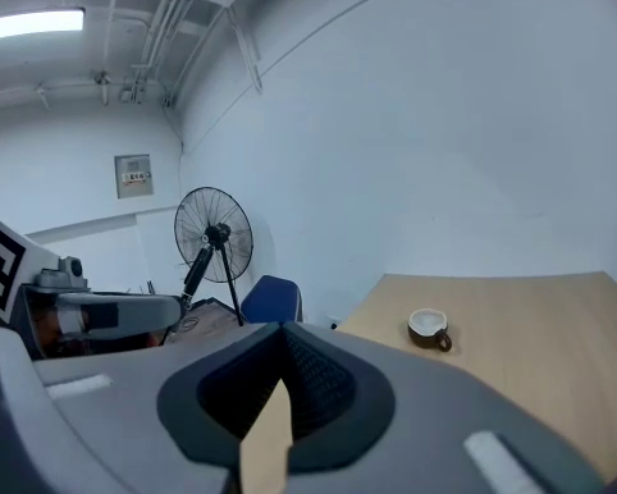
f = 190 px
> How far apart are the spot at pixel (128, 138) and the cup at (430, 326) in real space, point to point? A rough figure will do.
Best guess: 336 centimetres.
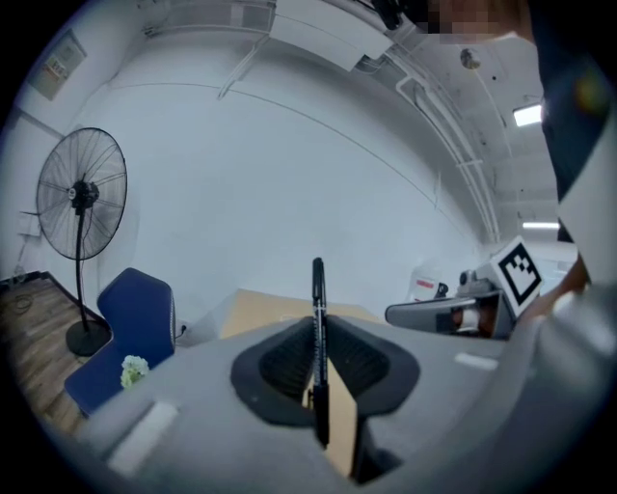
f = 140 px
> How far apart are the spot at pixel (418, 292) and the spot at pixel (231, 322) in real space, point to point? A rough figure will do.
Best guess: 172 centimetres.
